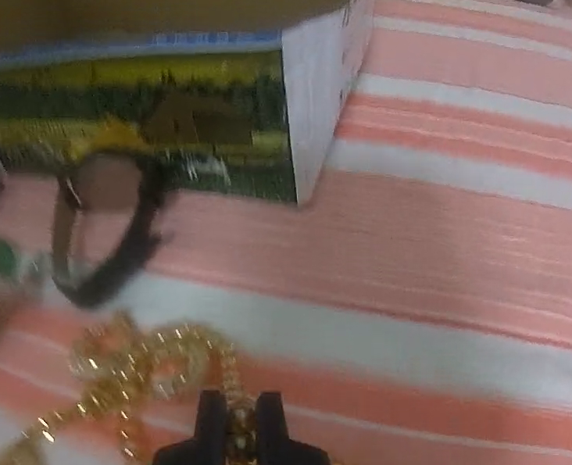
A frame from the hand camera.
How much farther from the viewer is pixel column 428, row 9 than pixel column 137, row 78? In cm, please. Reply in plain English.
21.0 cm behind.
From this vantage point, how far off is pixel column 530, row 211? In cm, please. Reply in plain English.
Approximately 21.5 cm.
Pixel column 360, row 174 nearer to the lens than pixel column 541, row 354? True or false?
False.
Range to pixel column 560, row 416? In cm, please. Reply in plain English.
That's 14.4 cm.
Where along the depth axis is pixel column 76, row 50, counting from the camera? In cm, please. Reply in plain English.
About 18.1 cm from the camera.
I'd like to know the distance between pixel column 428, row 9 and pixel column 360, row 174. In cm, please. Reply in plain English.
I get 25.6 cm.
